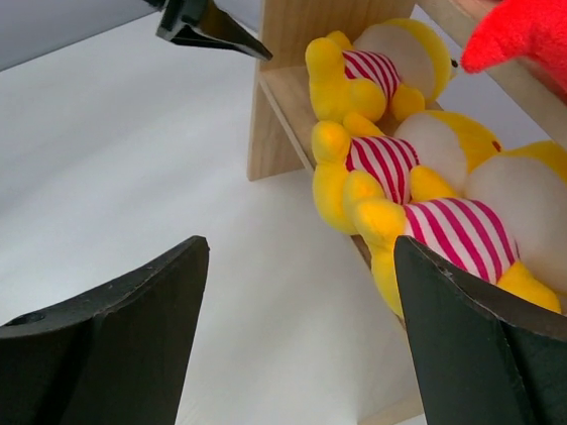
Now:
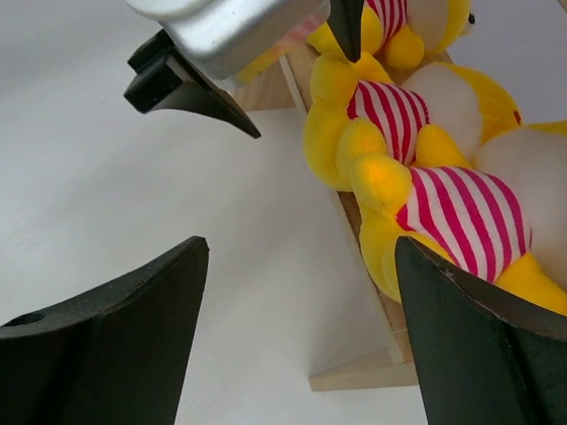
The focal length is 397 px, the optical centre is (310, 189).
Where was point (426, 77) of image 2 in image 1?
[410, 125]
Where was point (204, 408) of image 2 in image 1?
out of view
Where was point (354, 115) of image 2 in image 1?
[352, 168]
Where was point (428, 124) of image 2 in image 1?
[418, 165]
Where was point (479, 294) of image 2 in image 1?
on the gripper
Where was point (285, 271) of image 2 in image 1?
[323, 319]
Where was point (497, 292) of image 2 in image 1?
on the gripper
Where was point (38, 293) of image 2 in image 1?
hidden
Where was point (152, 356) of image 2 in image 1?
on the gripper
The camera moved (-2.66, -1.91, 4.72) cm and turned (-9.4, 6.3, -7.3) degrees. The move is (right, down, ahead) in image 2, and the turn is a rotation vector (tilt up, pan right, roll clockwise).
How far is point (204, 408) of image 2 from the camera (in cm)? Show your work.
Match in image 1: out of view, so can't triangulate
Depth ≈ 40.0 cm
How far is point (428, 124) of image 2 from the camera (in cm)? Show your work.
Match in image 1: (418, 165)
Lens distortion: small
Without the rotation = (418, 165) rotated by (9.4, -6.3, 7.3) degrees = (380, 111)
Disparity in x = 380 − 428 = -48 px
Pixels from centre = 380 − 310 = 70 px
Depth = (focal length × move right − pixels from centre × move ahead) / disparity = (397 × (-2.66) − 70 × 4.72) / (-48) = (-1056.02 − 330.4) / (-48) = -1386.42 / (-48) = 28.9 cm
